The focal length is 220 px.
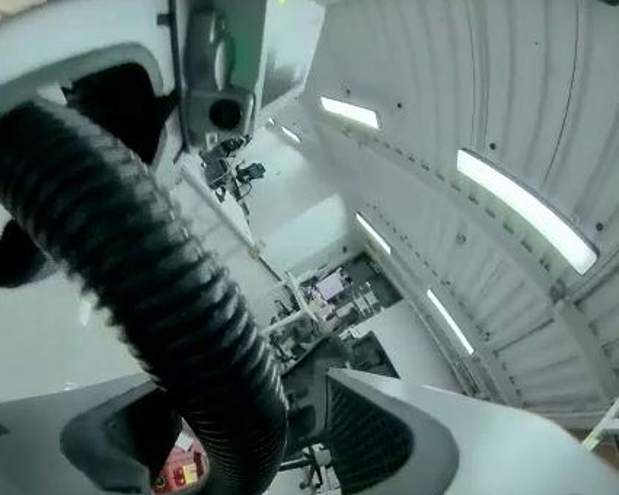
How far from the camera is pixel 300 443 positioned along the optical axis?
82.9cm

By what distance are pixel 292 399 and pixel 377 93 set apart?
127.12 inches

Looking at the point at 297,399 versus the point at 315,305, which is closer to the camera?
the point at 297,399

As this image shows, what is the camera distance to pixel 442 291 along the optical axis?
3743 mm

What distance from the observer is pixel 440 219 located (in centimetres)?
297.9

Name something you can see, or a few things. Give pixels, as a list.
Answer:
- hose [143,274]

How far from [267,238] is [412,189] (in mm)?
2932

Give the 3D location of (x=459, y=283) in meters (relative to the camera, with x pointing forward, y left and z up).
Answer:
(3.274, -2.364, -0.511)

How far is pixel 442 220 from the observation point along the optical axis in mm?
2974

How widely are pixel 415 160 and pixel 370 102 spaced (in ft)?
3.169

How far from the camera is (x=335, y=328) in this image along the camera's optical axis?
106.81 inches

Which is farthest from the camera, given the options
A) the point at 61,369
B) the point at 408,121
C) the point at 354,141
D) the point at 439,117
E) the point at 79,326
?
the point at 354,141

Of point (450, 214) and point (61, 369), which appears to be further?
point (450, 214)

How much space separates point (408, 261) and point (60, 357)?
4818mm

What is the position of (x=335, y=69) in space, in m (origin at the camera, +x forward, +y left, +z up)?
(2.805, -0.497, 2.553)

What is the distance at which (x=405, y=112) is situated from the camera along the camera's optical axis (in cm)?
236.7

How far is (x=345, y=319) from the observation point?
9.113ft

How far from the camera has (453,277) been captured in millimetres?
3381
